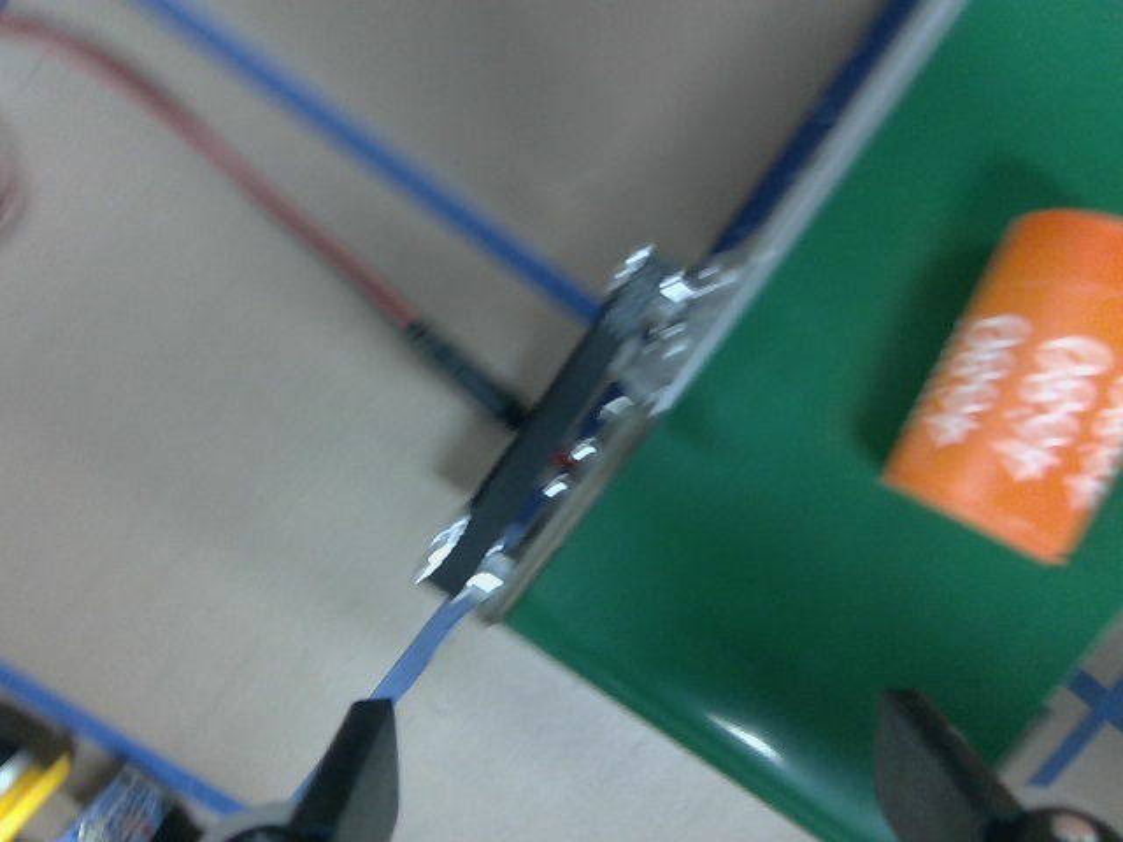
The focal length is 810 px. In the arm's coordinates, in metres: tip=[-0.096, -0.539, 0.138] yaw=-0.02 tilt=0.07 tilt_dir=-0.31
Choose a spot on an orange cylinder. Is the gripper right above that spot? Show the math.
Orange cylinder: pixel (1011, 439)
Going straight down, the gripper lands at: (593, 591)
Gap right in the picture ≈ 0.107 m
Gap up in the picture ≈ 0.044 m
Picture right, in the arm's axes = (cos(yaw), sin(yaw)) = (cos(-0.02), sin(-0.02)) = (1.000, -0.020)
Picture up, in the arm's axes = (-sin(yaw), cos(yaw)) = (0.020, 1.000)
Move = gap right · picture right + gap up · picture up = 0.107 · (1.000, -0.020) + 0.044 · (0.020, 1.000) = (0.108, 0.042) m
New position = tip + move = (-0.096, -0.539) + (0.108, 0.042) = (0.012, -0.497) m
Distance to move = √(0.108² + 0.042²) = 0.116 m
Lined up (within 0.02 m)? 0.116 ≥ 0.02, so no
